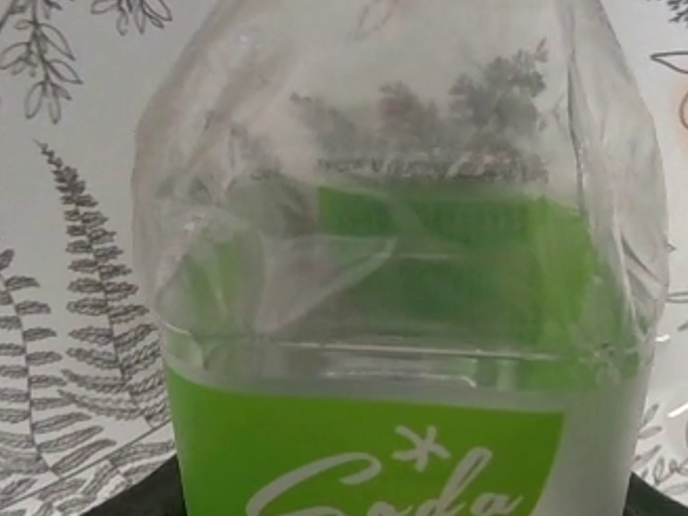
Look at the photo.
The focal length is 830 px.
- Between the spot at pixel <674, 142> and the spot at pixel <569, 340>, what's closest to the camera? Tell me briefly.
- Should be the spot at pixel <569, 340>.
- Measured from the camera, is the spot at pixel <19, 375> farther than the spot at pixel <327, 295>? (yes/no)
- Yes.
- Please tell me the depth of the green-labelled bottle at <402, 462> as seen from the camera. Tell me briefly.
- It's about 7.9 cm away.
- Between the spot at pixel <83, 388> and the spot at pixel <487, 514>, which is nearer the lens? Tell me briefly.
- The closer one is the spot at pixel <487, 514>.
- Let me know the depth of the spot at pixel <272, 333>. Tell me briefly.
- Close to 7.8 cm.
- I want to know how far the green-labelled bottle at <402, 462> is from the spot at pixel <19, 375>. Tell me briefly.
- ~10.8 cm
